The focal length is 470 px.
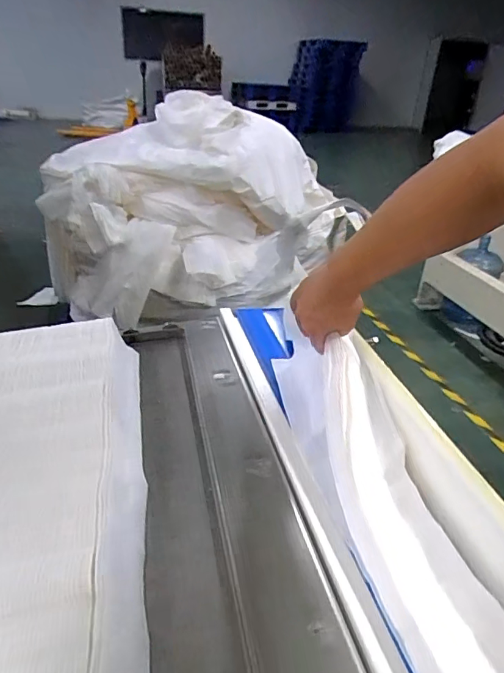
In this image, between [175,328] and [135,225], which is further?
[135,225]

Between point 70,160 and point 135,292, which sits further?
point 70,160

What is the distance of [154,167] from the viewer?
1.470m

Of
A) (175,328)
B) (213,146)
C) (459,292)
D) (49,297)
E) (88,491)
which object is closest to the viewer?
(88,491)

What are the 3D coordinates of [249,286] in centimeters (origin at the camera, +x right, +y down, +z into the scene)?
(-0.7, -16.5, 155.3)

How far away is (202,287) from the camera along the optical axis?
1470mm

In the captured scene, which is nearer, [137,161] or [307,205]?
[137,161]

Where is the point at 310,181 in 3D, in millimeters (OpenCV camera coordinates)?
(215, -573, 1743)

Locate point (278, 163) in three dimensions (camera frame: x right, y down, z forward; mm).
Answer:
(90, -585, 1604)

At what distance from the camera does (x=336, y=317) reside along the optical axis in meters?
0.598

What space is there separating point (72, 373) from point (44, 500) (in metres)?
0.208

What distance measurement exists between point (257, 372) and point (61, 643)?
48.3cm

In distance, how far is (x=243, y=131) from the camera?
1.508 meters

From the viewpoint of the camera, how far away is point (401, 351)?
7.530ft

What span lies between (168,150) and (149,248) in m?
0.312

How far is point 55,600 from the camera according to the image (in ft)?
1.171

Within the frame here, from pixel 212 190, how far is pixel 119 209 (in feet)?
0.975

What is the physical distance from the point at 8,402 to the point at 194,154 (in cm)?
106.9

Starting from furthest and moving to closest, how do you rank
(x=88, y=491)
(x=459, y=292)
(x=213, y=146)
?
(x=459, y=292) → (x=213, y=146) → (x=88, y=491)

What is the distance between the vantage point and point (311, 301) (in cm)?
62.6

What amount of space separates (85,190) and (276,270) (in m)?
0.655

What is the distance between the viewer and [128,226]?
147.4 centimetres

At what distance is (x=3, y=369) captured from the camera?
0.620 metres
